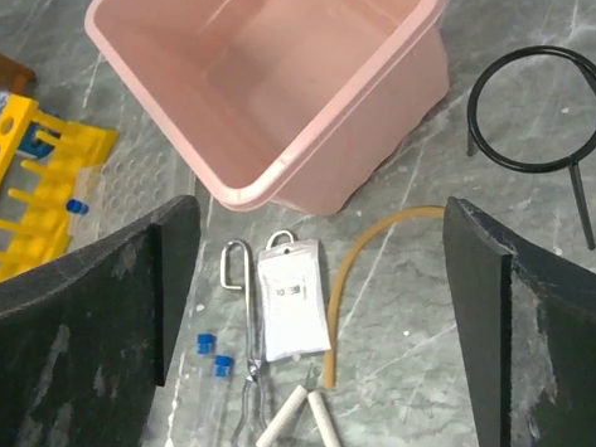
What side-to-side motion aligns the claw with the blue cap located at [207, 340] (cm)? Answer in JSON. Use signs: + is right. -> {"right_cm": -11.5}
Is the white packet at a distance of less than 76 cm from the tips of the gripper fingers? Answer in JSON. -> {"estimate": true}
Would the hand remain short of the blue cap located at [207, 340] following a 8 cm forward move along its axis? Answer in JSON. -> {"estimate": true}
